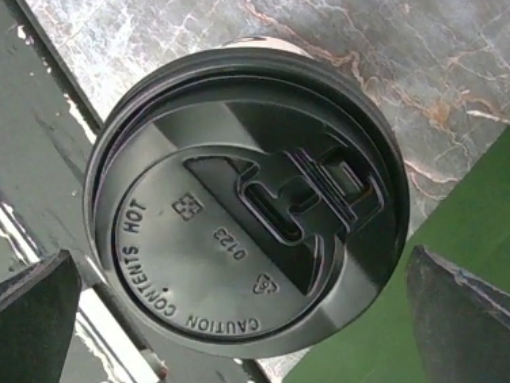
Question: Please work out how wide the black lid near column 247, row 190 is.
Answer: roughly 8.4 cm

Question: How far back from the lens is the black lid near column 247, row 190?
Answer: roughly 14.5 cm

